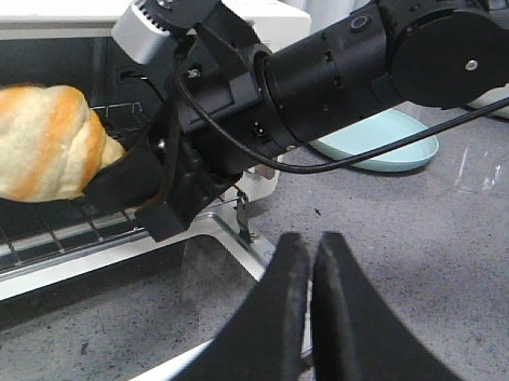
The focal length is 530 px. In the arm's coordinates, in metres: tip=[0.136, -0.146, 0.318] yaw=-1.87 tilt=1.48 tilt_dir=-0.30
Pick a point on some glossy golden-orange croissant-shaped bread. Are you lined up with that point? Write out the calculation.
Glossy golden-orange croissant-shaped bread: pixel (38, 144)
Spot straight below the gripper: below the image
Error right in the image ≈ -0.142 m
Error up in the image ≈ 0.171 m
Image right, in the arm's axes = (cos(yaw), sin(yaw)) = (cos(-1.87), sin(-1.87)) = (-0.295, -0.956)
Image up, in the arm's axes = (-sin(yaw), cos(yaw)) = (0.956, -0.295)
Move = error right × image right + error up × image up = -0.142 × (-0.295, -0.956) + 0.171 × (0.956, -0.295) = (0.205, 0.085) m
New position = tip + move = (0.136, -0.146) + (0.205, 0.085) = (0.341, -0.061) m
Distance to move = √(0.205² + 0.085²) = 0.222 m
Lined up (within 0.02 m)? 0.222 ≥ 0.02, so no
